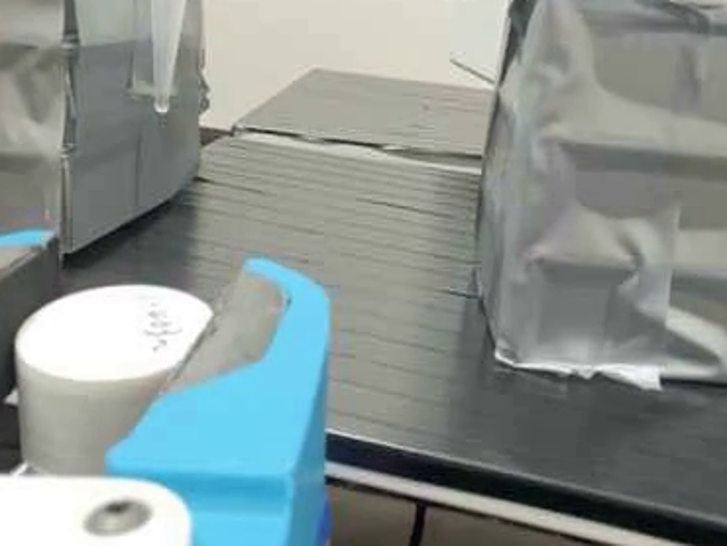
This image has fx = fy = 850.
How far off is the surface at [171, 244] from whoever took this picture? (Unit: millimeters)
334 millimeters
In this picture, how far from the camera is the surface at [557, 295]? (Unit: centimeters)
25.7 centimeters
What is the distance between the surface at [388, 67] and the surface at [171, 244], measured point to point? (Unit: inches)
28.9 inches
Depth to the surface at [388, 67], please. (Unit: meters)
1.021 meters
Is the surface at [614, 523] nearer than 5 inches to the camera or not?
no
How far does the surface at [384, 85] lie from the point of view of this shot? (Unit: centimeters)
72.6 centimeters
